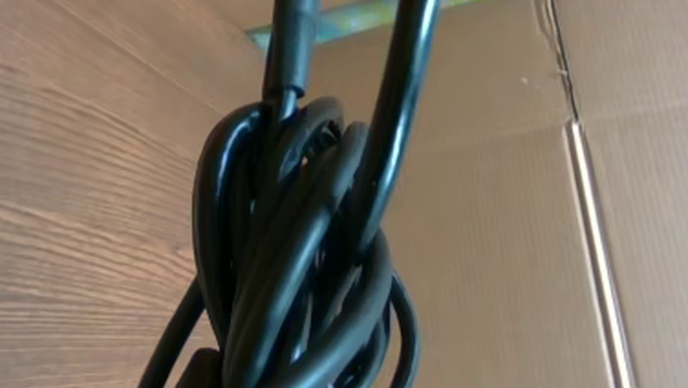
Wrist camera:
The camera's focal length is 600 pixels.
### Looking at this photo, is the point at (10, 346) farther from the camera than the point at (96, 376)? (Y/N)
N

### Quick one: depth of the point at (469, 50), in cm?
88.1

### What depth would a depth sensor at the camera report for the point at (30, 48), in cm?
49.6

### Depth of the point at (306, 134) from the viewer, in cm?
10.8

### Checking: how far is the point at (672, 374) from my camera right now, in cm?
71.3

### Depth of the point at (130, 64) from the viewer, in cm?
63.6

